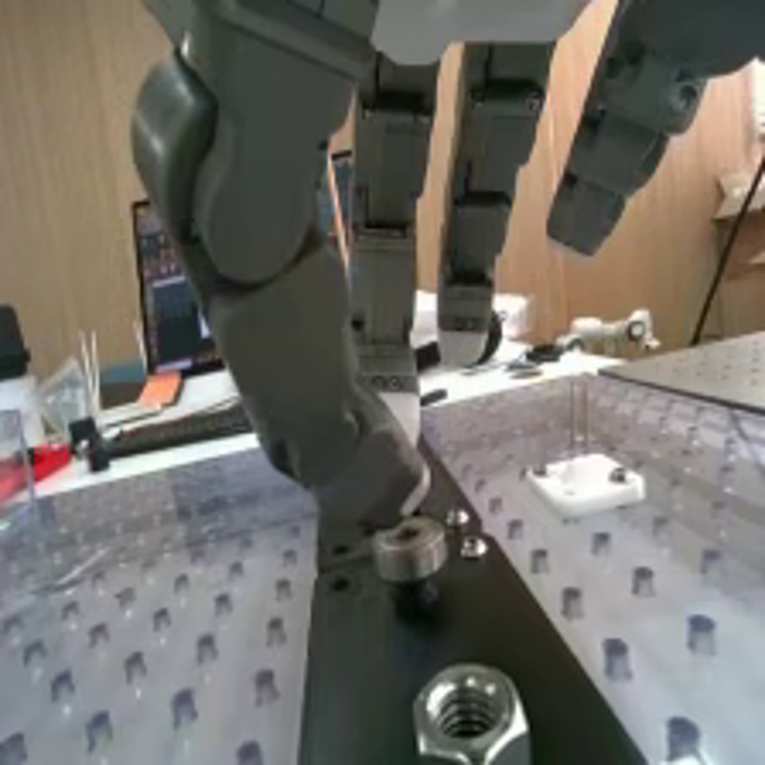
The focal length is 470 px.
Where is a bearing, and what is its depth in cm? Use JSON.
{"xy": [408, 548], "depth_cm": 14.4}
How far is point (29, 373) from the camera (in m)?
1.201
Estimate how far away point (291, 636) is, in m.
0.160
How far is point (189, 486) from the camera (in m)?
0.352
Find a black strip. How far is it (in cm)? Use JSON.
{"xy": [384, 657], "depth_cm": 12.8}
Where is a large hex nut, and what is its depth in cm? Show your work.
Location: (469, 715)
Edge pixels: (414, 713), (524, 713)
Apparent size = 524 - 414 = 110 px
Actual size ≈ 1.9 cm
Depth = focal length · actual size / apparent size = 470 · 1.9 / 110 = 8.1 cm
